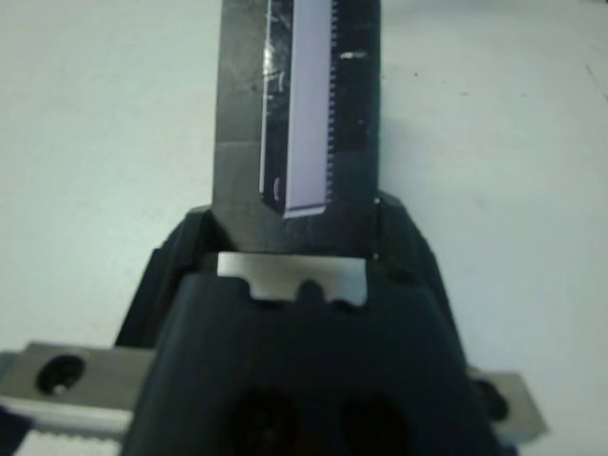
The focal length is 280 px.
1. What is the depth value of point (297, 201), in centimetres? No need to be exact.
Looks like 10cm.
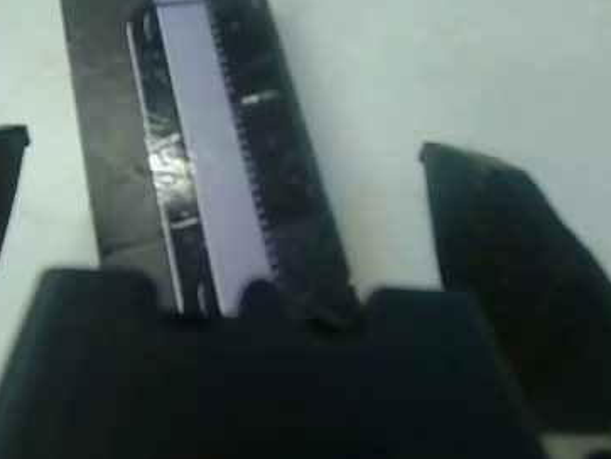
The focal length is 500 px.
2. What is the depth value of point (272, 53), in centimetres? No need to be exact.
Looks like 12cm.
